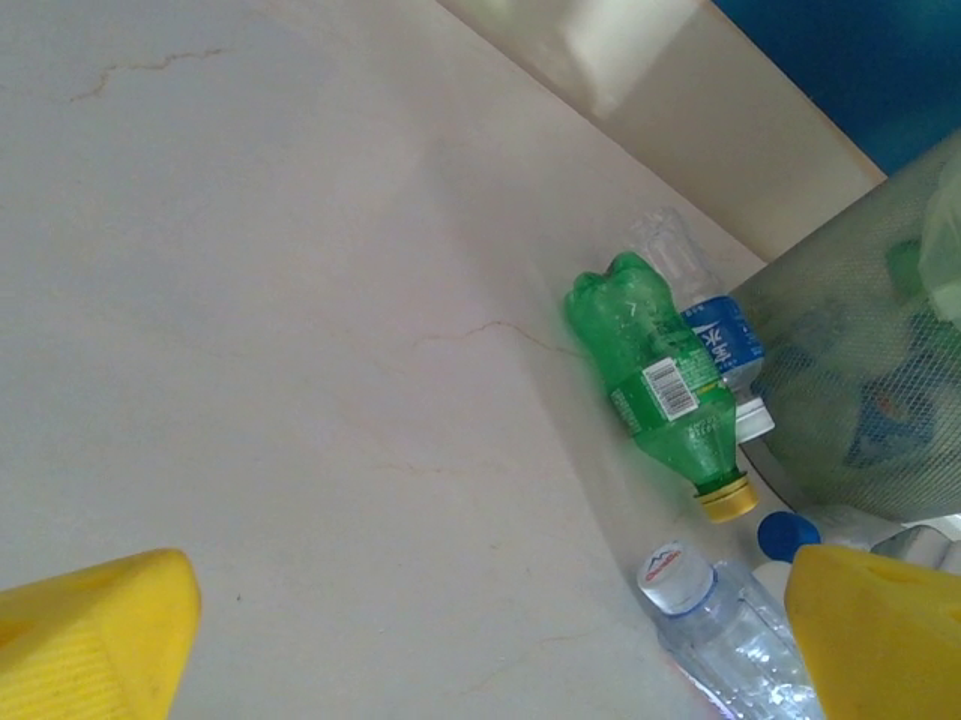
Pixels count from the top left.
[request] If air were blown at the yellow cap at column 736, row 498 from the outside inward toward the photo's middle, which way would the yellow cap at column 736, row 498 be pushed, right or left? Answer in JSON.
[reply] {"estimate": "left"}
[request] Splitting the image down the middle and listing items per half, on which half's list, left or right, does the yellow cap at column 736, row 498 appear? Answer in JSON.
[reply] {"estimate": "right"}
